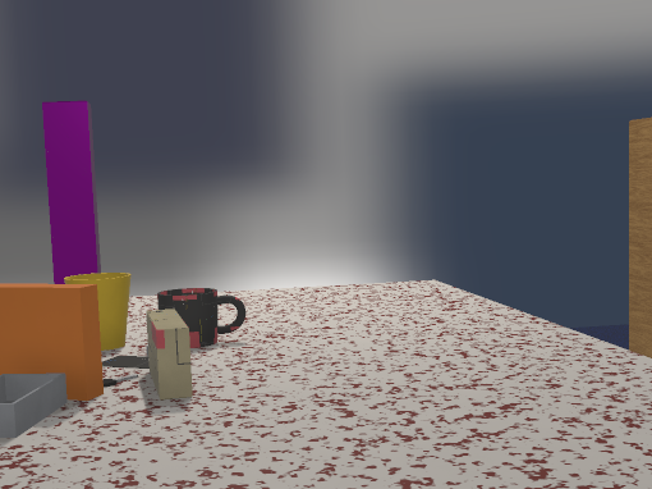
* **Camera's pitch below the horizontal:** 4 deg
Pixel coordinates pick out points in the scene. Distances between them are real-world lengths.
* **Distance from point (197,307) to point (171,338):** 24 cm
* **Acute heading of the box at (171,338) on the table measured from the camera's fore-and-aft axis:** 15 deg
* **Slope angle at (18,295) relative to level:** 90 deg
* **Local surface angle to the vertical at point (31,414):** 0 deg
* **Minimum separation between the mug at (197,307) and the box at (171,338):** 11 cm
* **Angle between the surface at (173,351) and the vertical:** 0 deg
